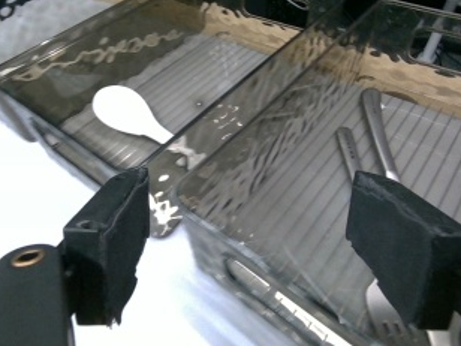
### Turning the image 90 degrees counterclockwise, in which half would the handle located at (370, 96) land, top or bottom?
top

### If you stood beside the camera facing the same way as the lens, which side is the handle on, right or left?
right

